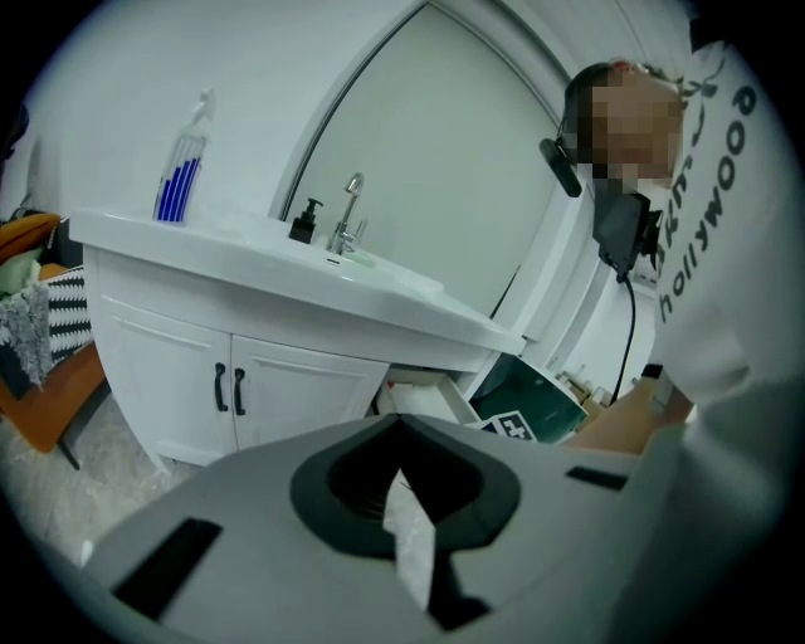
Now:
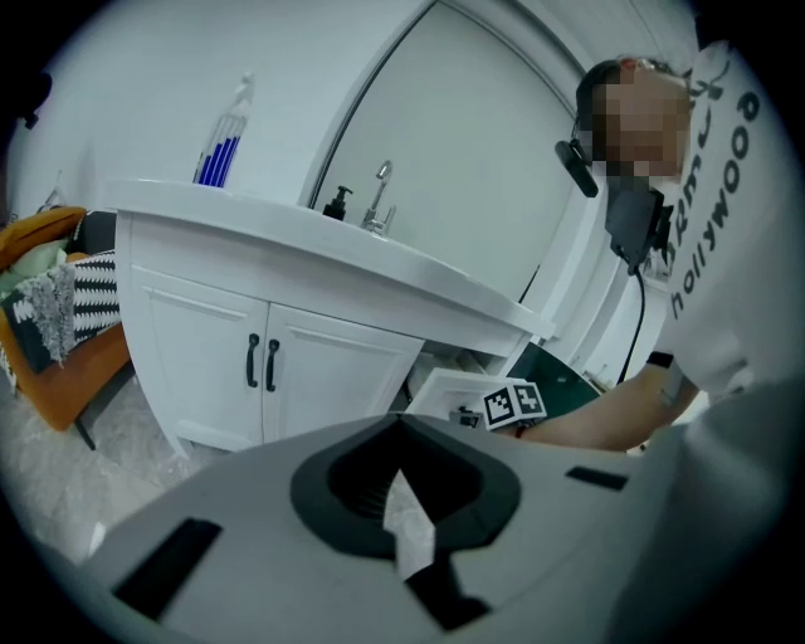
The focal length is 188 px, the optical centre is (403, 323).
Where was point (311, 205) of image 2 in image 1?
[283, 216]
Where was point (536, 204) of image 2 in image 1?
[514, 212]
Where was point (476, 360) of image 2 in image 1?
[446, 375]
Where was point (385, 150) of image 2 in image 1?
[359, 157]
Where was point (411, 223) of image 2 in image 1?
[387, 231]
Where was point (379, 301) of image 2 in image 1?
[340, 330]
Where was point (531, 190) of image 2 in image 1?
[509, 198]
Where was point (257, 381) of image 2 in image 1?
[227, 406]
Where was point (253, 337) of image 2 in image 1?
[219, 366]
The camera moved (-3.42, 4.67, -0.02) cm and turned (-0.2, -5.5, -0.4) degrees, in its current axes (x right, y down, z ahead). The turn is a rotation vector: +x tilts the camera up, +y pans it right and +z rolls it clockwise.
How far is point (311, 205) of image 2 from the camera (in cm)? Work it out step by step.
Match in image 1: (283, 216)
Lens distortion: too large to triangulate
Depth by eye ≈ 71.6 cm
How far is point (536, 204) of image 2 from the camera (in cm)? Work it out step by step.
Match in image 1: (514, 212)
Lens distortion: too large to triangulate
Depth by eye ≈ 104.5 cm
